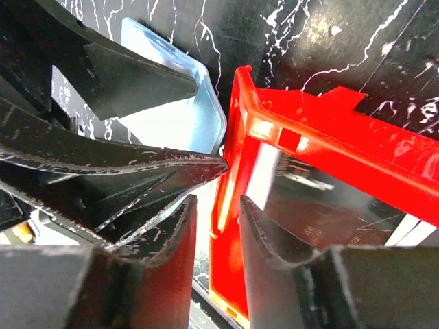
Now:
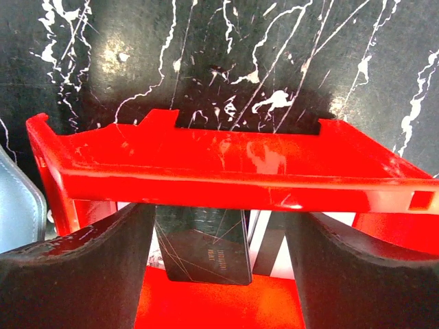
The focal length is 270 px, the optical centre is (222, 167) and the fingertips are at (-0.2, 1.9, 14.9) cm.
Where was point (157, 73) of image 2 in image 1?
[361, 53]
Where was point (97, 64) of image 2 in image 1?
[308, 33]
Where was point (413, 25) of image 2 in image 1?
out of view
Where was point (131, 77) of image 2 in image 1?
[333, 52]
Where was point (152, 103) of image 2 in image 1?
[343, 81]
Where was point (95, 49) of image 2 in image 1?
[312, 19]
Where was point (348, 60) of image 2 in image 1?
out of view
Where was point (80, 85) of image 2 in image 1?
[286, 49]
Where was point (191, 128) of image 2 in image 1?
[372, 117]
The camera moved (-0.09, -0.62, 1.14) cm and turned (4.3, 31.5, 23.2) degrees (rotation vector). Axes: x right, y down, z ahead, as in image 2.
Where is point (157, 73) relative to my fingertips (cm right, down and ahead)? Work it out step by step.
Match in image 1: (361, 53)
Lens distortion: small
Corrected for the turn = (361, 53) rotated by (-4.3, -31.5, -23.2) degrees = (159, 71)
Shift in x = 159 - 157 = 2 px, too small to triangulate
Depth by eye ≈ 13.7 cm
Right of the camera = (x - centre x) * depth / focal length = (157 - 222) * 13.7 / 270 = -3.3 cm
Down from the camera = (y - centre y) * depth / focal length = (73 - 167) * 13.7 / 270 = -4.8 cm
Offset = (right, down, depth) - fingertips = (-3.3, -4.8, 13.7) - (-0.2, 1.9, 14.9) = (-3.1, -6.7, -1.2) cm
Would the fingertips close on that exact spot? no
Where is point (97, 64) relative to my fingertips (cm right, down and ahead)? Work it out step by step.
Match in image 1: (308, 33)
Lens distortion: small
Corrected for the turn = (308, 33) rotated by (-4.3, -31.5, -23.2) degrees = (103, 61)
Shift in x = 103 - 97 = 6 px, too small to triangulate
Depth by eye ≈ 13.4 cm
Right of the camera = (x - centre x) * depth / focal length = (97 - 222) * 13.4 / 270 = -6.2 cm
Down from the camera = (y - centre y) * depth / focal length = (64 - 167) * 13.4 / 270 = -5.1 cm
Offset = (right, down, depth) - fingertips = (-6.2, -5.1, 13.4) - (-0.2, 1.9, 14.9) = (-6.0, -7.0, -1.5) cm
Would the fingertips close on that exact spot? no
